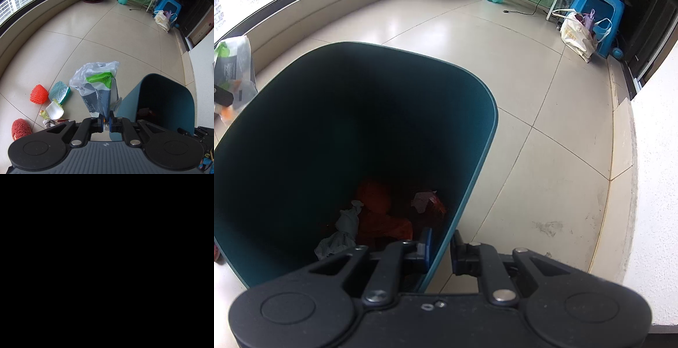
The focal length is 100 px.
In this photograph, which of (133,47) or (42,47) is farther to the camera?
(133,47)

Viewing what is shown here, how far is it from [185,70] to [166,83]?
26.78 inches

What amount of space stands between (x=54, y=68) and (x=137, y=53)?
0.556 m

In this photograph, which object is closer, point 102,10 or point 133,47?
point 133,47

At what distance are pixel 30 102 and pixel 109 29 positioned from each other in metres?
0.768

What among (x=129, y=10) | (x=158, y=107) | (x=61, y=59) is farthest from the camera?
(x=129, y=10)

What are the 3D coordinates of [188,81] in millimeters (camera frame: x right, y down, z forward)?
(674, -65, 615)

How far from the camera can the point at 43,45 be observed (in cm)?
55.4

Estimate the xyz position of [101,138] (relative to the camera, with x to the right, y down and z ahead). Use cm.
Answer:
(-2.3, 22.1, 42.3)

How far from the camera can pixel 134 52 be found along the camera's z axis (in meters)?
0.652

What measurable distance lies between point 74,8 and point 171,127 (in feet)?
4.297

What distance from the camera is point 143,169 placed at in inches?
1.43

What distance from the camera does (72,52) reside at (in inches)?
22.38

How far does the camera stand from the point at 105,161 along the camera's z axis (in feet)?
0.145

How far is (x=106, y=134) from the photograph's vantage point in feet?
1.417

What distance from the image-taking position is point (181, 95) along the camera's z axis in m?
0.281

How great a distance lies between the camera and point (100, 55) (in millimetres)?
591

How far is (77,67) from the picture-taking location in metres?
0.534

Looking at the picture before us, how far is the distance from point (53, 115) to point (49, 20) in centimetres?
88.5

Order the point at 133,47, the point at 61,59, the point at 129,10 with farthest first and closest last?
the point at 129,10, the point at 133,47, the point at 61,59

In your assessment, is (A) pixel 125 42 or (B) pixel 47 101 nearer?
(B) pixel 47 101

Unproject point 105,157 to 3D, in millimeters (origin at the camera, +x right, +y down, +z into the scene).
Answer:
(0, 38, 47)

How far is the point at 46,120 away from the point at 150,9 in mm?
1804
